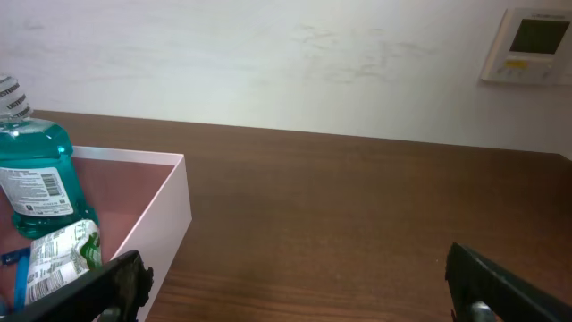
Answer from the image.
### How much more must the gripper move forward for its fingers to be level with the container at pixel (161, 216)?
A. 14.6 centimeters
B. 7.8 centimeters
A.

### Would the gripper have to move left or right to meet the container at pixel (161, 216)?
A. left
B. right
A.

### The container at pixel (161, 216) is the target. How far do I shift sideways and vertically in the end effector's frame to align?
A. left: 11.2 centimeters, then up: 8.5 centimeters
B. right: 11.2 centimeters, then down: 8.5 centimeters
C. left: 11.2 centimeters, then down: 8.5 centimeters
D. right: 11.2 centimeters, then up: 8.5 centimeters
C.

